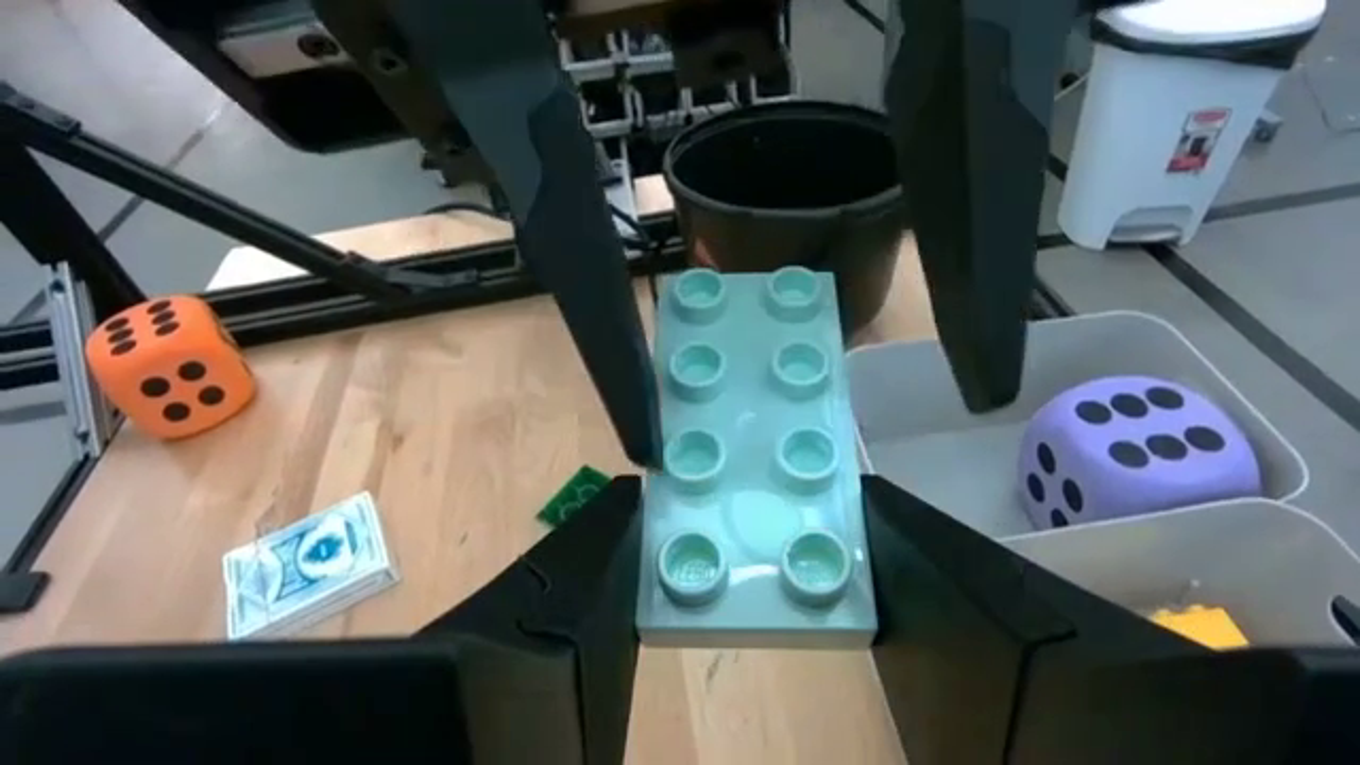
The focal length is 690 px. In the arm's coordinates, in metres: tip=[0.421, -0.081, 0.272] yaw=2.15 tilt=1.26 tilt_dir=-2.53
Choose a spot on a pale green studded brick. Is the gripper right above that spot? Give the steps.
Pale green studded brick: pixel (749, 460)
Where the gripper would land: (749, 503)
Gap right in the image ≈ 0.000 m
Gap up in the image ≈ 0.000 m
Image right, in the arm's axes = (cos(yaw), sin(yaw)) = (cos(2.15), sin(2.15)) = (-0.547, 0.837)
Image up, in the arm's axes = (-sin(yaw), cos(yaw)) = (-0.837, -0.547)
Move = gap right × image right + gap up × image up = 0.000 × (-0.547, 0.837) + 0.000 × (-0.837, -0.547) = (0.000, 0.000) m
Target = tip + move = (0.421, -0.081) + (0.000, 0.000) = (0.421, -0.081) m
Distance to move = √(0.000² + 0.000²) = 0.000 m
Lined up (within 0.02 m)? 0.000 < 0.02, so yes
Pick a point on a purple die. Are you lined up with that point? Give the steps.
Purple die: pixel (1125, 451)
Where the gripper would land: (749, 503)
Gap right in the image ≈ 0.184 m
Gap up in the image ≈ 0.161 m
Image right, in the arm's axes = (cos(yaw), sin(yaw)) = (cos(2.15), sin(2.15)) = (-0.547, 0.837)
Image up, in the arm's axes = (-sin(yaw), cos(yaw)) = (-0.837, -0.547)
Move = gap right × image right + gap up × image up = 0.184 × (-0.547, 0.837) + 0.161 × (-0.837, -0.547) = (-0.235, 0.066) m
Target = tip + move = (0.421, -0.081) + (-0.235, 0.066) = (0.186, -0.015) m
Distance to move = √((-0.235)² + 0.066²) = 0.244 m
Lined up (within 0.02 m)? 0.244 ≥ 0.02, so no
